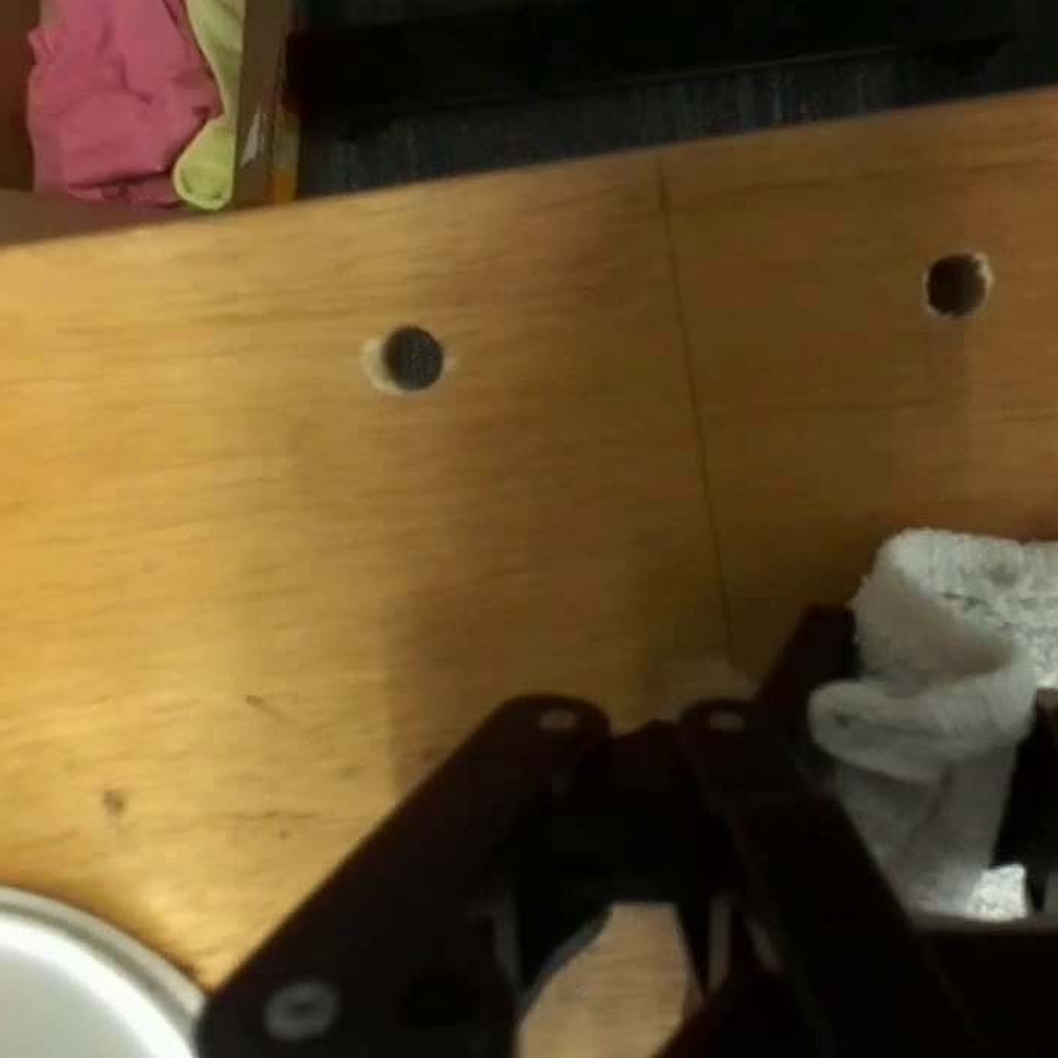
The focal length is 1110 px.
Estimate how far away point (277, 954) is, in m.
0.09
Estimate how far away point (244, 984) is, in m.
0.09
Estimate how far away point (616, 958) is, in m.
0.12
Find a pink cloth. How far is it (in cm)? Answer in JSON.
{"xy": [121, 76], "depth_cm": 89.7}
